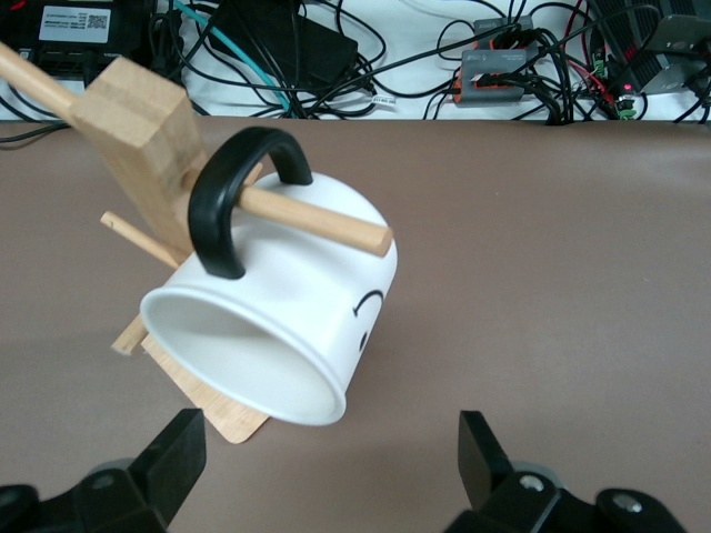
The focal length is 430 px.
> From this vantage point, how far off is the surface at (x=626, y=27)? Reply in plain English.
The surface at (x=626, y=27) has a depth from the camera of 0.617 m.
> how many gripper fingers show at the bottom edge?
two
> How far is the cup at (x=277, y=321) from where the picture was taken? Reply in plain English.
The z-distance from the camera to the cup at (x=277, y=321) is 0.152 m.
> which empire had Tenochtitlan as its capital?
the Aztec Empire
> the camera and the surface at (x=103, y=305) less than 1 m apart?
Yes.
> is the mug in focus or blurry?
in focus
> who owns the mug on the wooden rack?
can't tell from the photo
